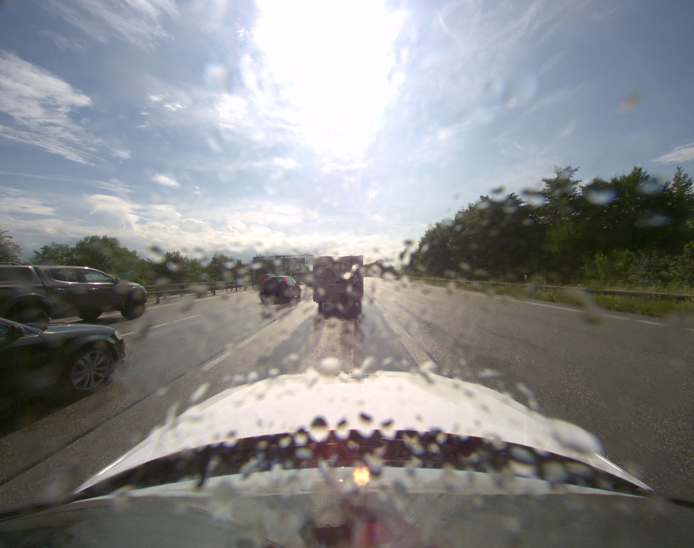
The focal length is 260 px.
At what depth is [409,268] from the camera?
65.8 m

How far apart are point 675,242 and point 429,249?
27.0m

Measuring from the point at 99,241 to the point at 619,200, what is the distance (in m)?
64.8

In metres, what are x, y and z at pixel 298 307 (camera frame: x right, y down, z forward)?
(-2.47, 1.62, 12.16)

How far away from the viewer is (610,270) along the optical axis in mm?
14002

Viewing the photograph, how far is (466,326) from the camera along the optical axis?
23.9 feet

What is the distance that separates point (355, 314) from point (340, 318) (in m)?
1.61

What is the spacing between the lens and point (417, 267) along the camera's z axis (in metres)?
54.5

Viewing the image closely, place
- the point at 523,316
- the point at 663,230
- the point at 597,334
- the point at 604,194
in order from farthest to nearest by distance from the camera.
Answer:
the point at 604,194
the point at 663,230
the point at 523,316
the point at 597,334

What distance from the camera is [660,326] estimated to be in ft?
23.0

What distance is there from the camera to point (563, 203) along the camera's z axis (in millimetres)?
18691

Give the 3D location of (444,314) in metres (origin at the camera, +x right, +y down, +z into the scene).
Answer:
(3.31, 1.49, 9.32)

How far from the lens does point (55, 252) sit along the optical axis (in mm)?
41434

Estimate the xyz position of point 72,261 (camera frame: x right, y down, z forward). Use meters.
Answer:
(-38.62, -1.48, 35.85)

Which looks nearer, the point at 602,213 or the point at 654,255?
the point at 654,255

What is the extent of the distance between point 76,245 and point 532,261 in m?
61.0

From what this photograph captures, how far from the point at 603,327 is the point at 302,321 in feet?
27.8

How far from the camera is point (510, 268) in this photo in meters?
21.9

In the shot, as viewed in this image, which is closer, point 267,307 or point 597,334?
point 597,334

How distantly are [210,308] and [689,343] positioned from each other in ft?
50.4

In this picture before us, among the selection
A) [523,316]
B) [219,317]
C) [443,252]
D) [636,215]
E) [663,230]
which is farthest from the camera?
[443,252]

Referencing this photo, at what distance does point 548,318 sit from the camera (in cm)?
851

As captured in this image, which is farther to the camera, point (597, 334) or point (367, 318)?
point (367, 318)
